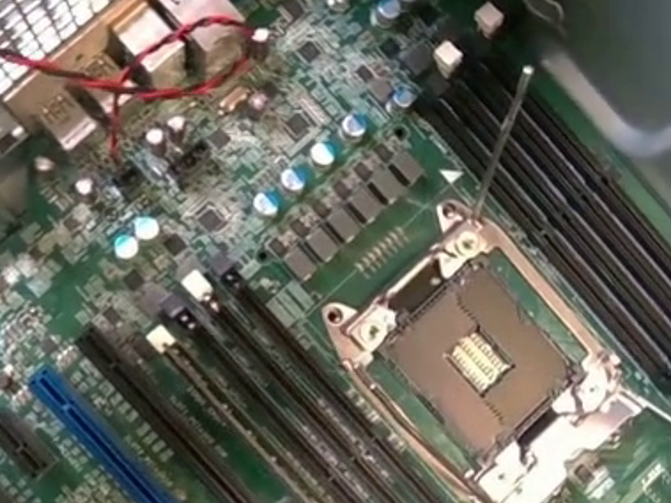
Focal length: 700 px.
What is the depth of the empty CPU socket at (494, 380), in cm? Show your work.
Physical size: about 8.4 cm
Edge pixels: (399, 275), (558, 452)
Apparent size = sqrt((558 - 399)^2 + (452 - 275)^2) = 238 px
Distance = focal length * physical size / apparent size = 700 * 8.4 / 238 = 24.7 cm
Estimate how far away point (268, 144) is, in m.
0.25
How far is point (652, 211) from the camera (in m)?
0.26
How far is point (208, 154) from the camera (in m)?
0.24
